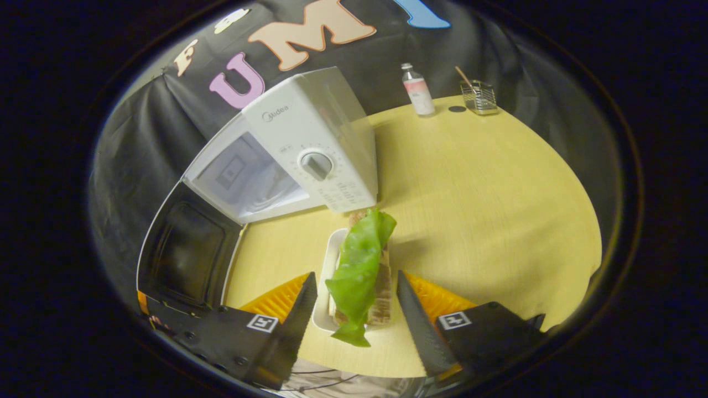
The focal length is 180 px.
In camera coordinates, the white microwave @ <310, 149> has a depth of 8.1in.
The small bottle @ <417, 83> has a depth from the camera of 13.5in.
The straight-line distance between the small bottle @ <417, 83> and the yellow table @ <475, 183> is 13.3in.
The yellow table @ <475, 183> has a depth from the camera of 9.3in.
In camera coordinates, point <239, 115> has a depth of 6.9in.
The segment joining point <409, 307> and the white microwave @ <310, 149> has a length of 8.2in.
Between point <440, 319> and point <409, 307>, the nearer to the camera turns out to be point <440, 319>.
